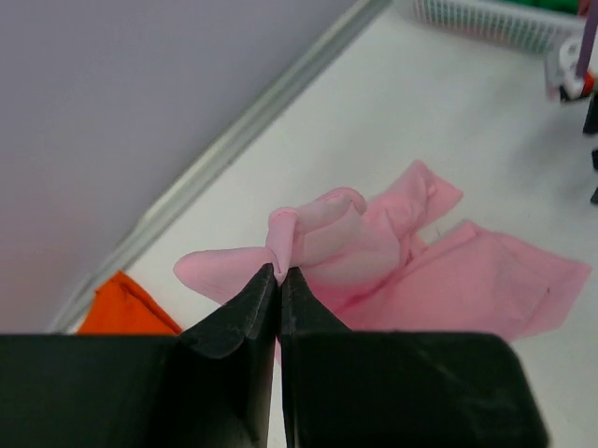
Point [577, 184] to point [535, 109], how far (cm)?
Around 13 cm.
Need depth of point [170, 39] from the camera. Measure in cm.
Around 48 cm.
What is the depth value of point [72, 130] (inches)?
Around 18 in.
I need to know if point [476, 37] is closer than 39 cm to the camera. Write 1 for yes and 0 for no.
0
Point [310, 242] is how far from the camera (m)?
Around 0.17 m.
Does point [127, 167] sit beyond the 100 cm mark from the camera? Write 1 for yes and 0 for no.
0
